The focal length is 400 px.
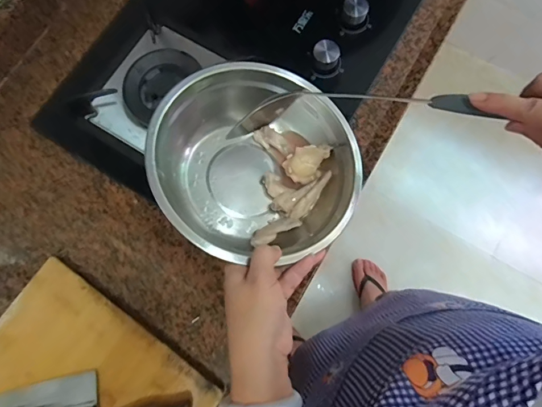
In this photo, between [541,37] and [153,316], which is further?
[541,37]

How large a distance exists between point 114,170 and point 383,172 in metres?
1.081

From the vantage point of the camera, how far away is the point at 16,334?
0.532m

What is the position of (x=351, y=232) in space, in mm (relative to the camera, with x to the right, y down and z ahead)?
(268, 94, 1356)

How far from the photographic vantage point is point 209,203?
0.479m

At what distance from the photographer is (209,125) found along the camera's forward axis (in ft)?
1.636

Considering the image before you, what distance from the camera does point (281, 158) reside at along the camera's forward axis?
0.520 meters

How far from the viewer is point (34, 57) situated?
0.641m

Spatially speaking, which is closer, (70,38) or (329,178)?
(329,178)

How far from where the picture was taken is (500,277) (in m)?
1.338

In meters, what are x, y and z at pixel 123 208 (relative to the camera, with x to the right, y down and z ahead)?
(-0.220, 0.007, 0.593)

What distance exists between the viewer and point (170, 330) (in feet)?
1.819

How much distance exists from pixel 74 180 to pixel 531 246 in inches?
56.88

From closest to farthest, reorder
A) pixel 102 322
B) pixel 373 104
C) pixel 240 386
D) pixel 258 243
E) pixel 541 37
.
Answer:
pixel 240 386 < pixel 258 243 < pixel 102 322 < pixel 373 104 < pixel 541 37

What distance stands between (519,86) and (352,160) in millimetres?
1350

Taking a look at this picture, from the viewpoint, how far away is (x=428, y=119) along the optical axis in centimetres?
142.9

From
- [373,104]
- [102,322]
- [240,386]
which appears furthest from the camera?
[373,104]

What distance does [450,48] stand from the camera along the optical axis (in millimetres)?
1521

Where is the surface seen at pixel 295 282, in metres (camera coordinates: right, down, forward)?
(0.024, 0.076, 0.402)

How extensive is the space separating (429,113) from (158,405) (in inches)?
50.41

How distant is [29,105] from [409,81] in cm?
61.0

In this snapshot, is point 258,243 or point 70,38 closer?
point 258,243

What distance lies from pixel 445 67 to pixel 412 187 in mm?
479
